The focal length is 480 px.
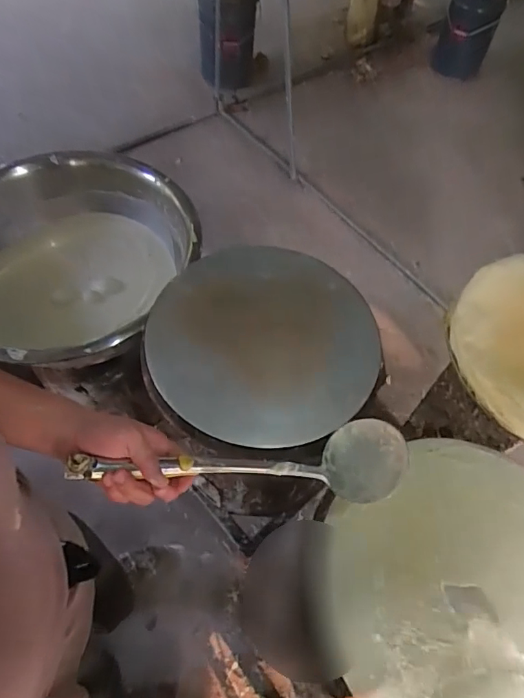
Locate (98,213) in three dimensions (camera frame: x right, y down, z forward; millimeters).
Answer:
(-429, -356, 1267)

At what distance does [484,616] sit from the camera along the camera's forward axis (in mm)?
601

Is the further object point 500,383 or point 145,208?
point 145,208

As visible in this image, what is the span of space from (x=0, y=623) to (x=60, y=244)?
3.493 feet

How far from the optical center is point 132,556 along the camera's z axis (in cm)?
138.0

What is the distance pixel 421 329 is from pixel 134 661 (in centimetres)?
141.7

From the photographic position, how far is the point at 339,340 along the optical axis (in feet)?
2.83

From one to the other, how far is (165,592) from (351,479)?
1.04 meters

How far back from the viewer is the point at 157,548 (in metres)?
1.41

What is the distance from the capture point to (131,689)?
3.969 feet

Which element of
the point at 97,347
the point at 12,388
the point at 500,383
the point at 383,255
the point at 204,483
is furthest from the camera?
the point at 383,255

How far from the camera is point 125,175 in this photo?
3.945ft

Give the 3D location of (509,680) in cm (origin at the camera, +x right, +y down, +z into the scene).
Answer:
(28.9, 38.8, 56.3)

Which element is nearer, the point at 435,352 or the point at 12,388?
the point at 12,388

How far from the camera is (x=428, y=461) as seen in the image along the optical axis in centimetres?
71.8

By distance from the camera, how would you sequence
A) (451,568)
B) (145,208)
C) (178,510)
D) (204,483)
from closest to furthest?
(451,568)
(204,483)
(145,208)
(178,510)

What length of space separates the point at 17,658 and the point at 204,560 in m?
1.17

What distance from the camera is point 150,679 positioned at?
123.4cm

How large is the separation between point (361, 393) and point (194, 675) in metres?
0.95

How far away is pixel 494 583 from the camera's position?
24.34 inches

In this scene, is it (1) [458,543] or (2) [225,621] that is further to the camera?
(2) [225,621]

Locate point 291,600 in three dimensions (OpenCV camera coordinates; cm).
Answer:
(8.1, 68.7, 132.0)

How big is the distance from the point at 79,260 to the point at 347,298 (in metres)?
0.69
